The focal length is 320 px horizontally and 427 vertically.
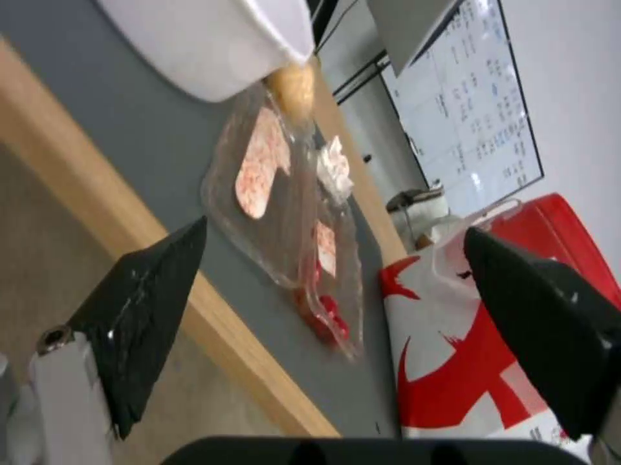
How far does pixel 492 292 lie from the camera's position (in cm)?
10.3

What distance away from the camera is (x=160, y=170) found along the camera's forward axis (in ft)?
0.71

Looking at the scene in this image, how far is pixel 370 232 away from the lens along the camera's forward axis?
65.6cm

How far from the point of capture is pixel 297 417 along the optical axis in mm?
252

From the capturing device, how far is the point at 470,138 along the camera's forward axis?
2.76m

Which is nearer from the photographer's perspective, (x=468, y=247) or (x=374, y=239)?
(x=468, y=247)

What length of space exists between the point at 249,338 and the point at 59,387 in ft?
0.59

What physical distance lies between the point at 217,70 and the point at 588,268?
408 mm

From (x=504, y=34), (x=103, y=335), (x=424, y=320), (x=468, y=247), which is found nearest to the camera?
(x=103, y=335)

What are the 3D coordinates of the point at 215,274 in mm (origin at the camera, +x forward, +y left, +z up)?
(228, 67, -24)

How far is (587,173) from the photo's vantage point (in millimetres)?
2630

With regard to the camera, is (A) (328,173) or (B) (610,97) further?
(B) (610,97)

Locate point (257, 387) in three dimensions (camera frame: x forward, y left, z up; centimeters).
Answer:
(23.8, 3.9, -9.0)

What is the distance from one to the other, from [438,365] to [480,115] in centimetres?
272.7

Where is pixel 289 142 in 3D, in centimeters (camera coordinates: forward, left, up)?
(41.0, 2.4, 8.7)

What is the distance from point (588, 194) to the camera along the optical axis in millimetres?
2703

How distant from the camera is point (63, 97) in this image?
0.17 meters

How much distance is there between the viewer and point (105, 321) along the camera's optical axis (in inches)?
2.76

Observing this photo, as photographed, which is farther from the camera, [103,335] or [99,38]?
[99,38]

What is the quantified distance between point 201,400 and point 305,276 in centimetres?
96.3

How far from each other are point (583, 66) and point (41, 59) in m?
3.17

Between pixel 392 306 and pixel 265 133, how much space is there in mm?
319

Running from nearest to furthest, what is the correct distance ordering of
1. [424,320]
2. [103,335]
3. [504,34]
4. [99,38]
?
1. [103,335]
2. [99,38]
3. [424,320]
4. [504,34]
